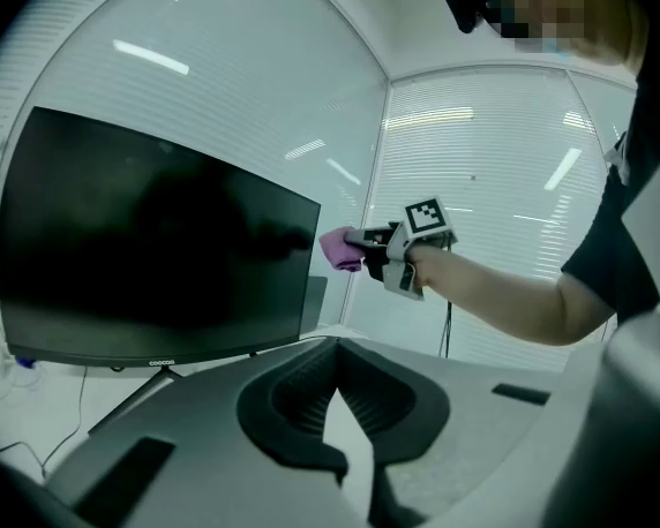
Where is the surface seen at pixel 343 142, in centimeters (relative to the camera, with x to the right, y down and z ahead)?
(5.5, -54.4, 67.5)

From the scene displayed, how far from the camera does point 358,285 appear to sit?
0.908 metres

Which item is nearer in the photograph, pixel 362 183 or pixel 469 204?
pixel 469 204

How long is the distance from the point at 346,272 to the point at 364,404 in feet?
2.647

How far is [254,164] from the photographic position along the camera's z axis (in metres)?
0.444

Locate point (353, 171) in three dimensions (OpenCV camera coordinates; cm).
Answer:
(11.1, -44.7, 76.6)

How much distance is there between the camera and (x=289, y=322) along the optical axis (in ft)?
1.372

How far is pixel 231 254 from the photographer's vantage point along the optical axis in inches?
11.67

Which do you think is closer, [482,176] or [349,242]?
[349,242]

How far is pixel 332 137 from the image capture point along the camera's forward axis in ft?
2.064

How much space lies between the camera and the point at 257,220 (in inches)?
12.76

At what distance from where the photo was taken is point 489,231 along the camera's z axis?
538 millimetres

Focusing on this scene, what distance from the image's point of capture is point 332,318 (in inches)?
33.99

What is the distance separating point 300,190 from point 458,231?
661mm

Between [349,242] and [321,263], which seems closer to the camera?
[349,242]

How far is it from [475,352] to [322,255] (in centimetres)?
76.5

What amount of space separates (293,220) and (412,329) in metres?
0.687

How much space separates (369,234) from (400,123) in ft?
3.195

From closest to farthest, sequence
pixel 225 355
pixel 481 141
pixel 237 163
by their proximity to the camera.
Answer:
pixel 225 355, pixel 237 163, pixel 481 141

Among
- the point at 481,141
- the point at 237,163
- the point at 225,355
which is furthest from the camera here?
the point at 481,141

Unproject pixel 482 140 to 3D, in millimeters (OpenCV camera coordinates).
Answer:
(707, -575, 527)

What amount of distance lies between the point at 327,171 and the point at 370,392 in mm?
725

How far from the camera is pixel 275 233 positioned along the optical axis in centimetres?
35.6
